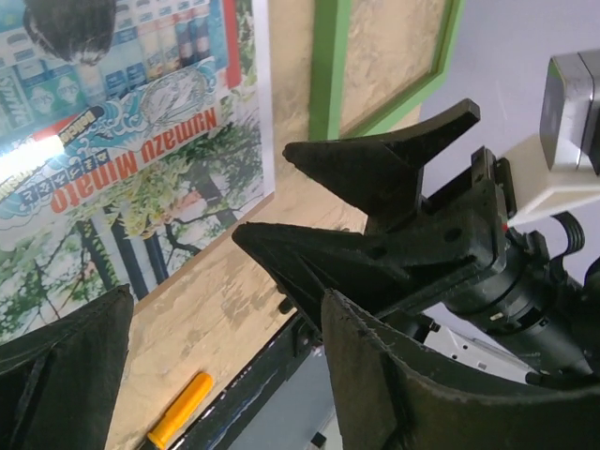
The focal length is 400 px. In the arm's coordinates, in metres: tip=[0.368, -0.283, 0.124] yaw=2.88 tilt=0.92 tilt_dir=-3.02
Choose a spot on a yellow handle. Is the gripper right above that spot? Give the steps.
Yellow handle: at (186, 403)
Going straight down, the gripper lands at: (76, 210)
Offset right in the picture ≈ 0.058 m
Offset up in the picture ≈ -0.220 m
Picture right, in the arm's axes = (cos(yaw), sin(yaw)) = (cos(2.88), sin(2.88)) = (-0.966, 0.259)
Picture up, in the arm's axes = (-sin(yaw), cos(yaw)) = (-0.259, -0.966)
Move = offset right × picture right + offset up × picture up = 0.058 × (-0.966, 0.259) + (-0.220) × (-0.259, -0.966) = (0.001, 0.228) m
Goal = tip + move = (0.368, -0.283) + (0.001, 0.228) = (0.369, -0.055) m
Length of the move = √(0.001² + 0.228²) = 0.228 m
Lined up (within 0.02 m)? 0.228 ≥ 0.02, so no
